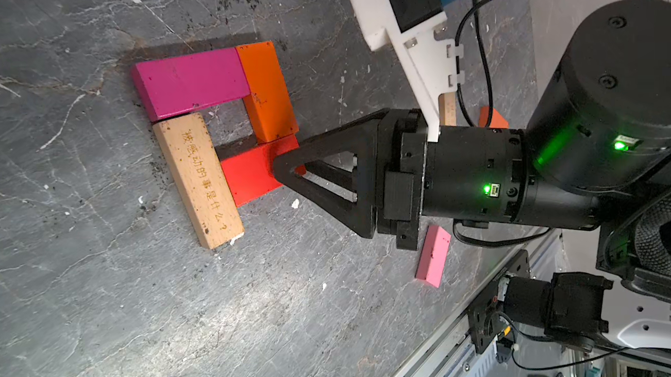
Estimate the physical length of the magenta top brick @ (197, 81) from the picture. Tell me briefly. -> I make the magenta top brick @ (197, 81) about 6.1 cm.
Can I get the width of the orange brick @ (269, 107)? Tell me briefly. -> Probably around 2.9 cm.
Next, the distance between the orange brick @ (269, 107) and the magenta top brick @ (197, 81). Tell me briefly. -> The distance is about 4.8 cm.
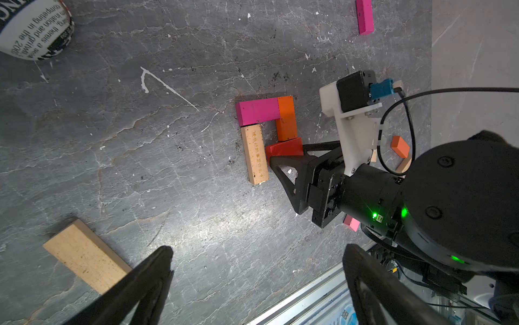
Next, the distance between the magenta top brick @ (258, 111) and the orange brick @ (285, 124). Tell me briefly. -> The distance is about 4.8 cm.
